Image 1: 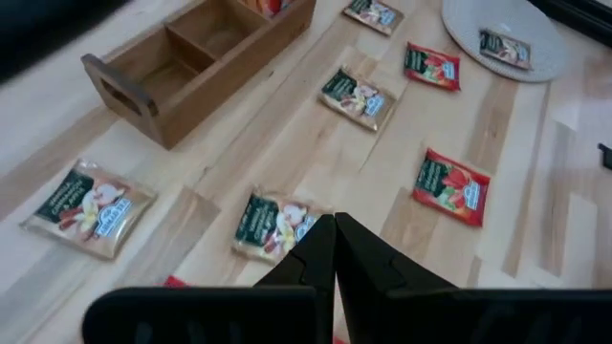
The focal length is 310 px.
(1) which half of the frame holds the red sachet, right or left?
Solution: right
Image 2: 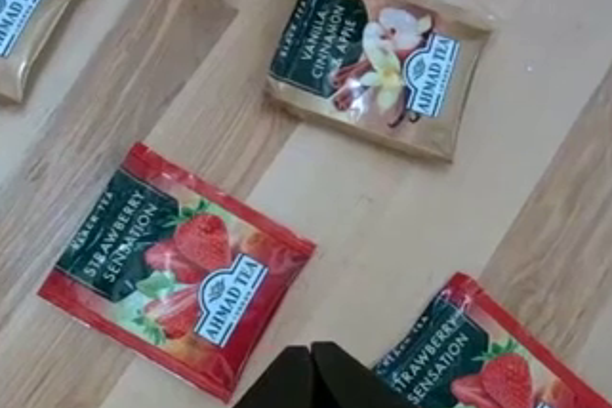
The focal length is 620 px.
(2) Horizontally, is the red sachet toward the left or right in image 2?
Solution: left
